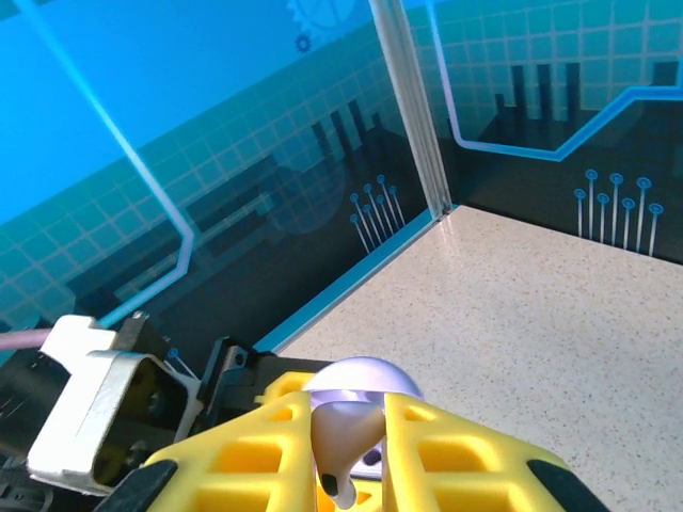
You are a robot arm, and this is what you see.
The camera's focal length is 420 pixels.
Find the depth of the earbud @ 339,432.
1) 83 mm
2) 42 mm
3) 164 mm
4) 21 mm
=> 1
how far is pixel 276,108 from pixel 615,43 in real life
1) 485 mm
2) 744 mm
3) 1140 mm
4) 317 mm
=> 1
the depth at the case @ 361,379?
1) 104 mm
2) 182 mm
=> 1
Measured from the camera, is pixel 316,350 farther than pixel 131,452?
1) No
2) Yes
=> 2
